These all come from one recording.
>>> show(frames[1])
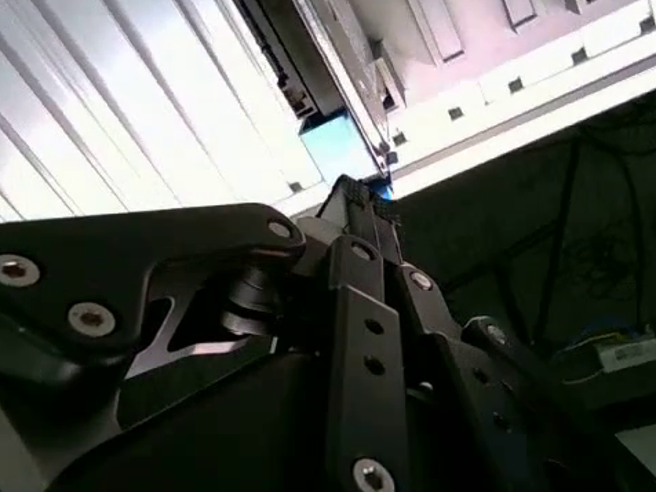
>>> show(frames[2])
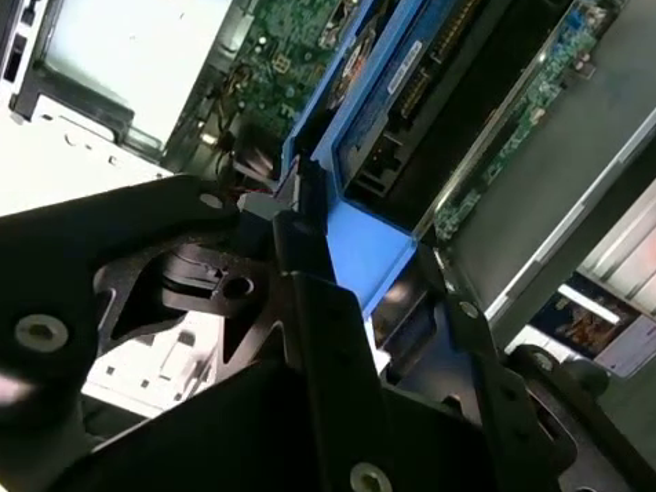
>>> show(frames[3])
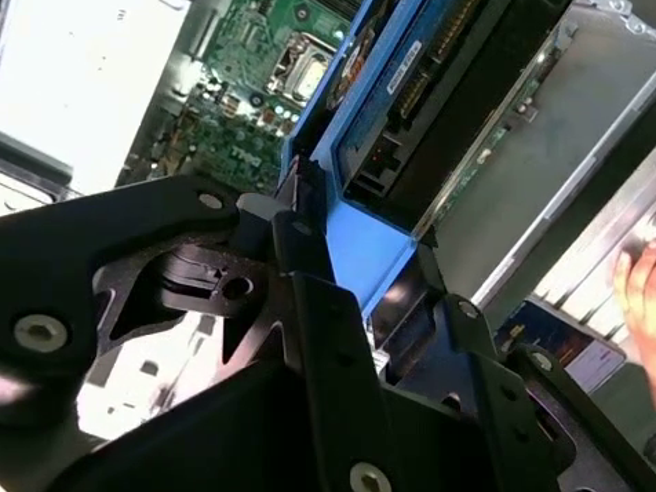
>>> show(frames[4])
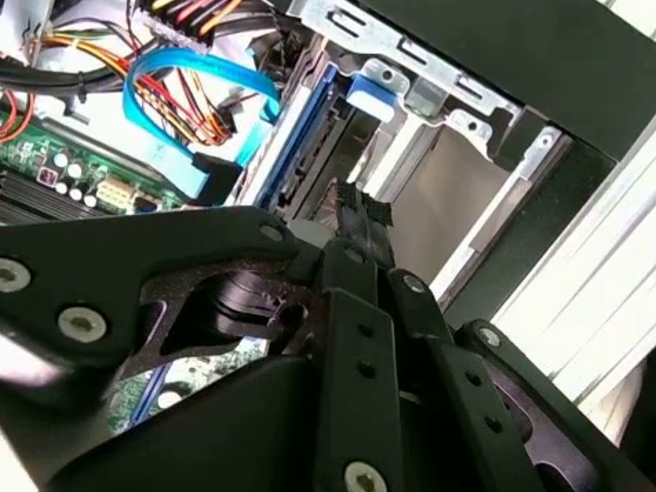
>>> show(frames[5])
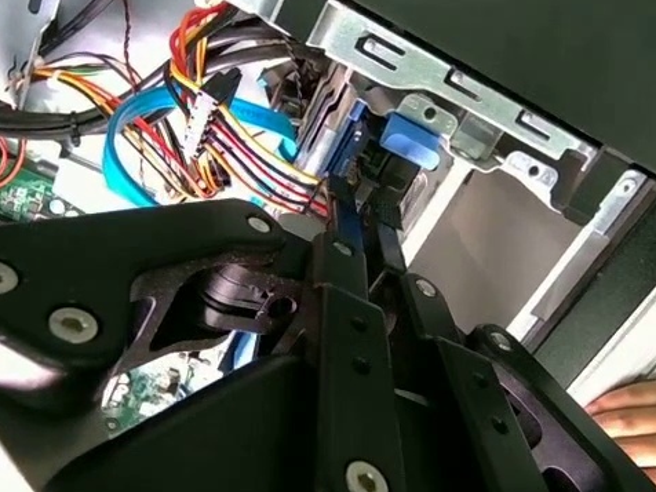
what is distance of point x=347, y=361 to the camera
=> 84 mm
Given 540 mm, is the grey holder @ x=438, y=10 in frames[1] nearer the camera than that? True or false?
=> true
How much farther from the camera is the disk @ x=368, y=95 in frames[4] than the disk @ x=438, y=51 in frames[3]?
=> 58 mm
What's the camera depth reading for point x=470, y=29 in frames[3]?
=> 126 mm
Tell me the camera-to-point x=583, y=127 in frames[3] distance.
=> 352 mm
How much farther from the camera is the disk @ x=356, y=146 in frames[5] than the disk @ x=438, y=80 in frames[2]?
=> 26 mm
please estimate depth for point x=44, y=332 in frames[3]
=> 65 mm
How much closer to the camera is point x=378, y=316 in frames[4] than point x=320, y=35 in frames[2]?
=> 327 mm
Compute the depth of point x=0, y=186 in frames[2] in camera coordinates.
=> 491 mm
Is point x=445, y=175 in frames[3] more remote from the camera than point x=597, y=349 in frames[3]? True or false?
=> false
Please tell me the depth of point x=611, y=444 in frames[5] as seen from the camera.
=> 98 mm
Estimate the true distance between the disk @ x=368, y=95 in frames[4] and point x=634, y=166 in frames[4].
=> 282 mm
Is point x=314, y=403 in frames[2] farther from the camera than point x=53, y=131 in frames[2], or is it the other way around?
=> point x=53, y=131 in frames[2]
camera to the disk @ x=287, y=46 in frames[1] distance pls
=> 189 mm
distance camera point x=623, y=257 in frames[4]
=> 417 mm
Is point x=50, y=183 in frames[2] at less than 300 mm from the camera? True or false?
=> false
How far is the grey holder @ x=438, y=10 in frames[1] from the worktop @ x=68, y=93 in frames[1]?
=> 242 mm
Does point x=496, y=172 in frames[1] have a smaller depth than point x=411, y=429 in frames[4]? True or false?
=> false
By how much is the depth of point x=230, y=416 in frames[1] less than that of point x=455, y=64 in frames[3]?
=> 57 mm
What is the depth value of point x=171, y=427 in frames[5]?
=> 69 mm
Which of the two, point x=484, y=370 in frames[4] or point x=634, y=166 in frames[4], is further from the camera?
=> point x=634, y=166 in frames[4]
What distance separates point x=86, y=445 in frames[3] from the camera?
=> 66 mm
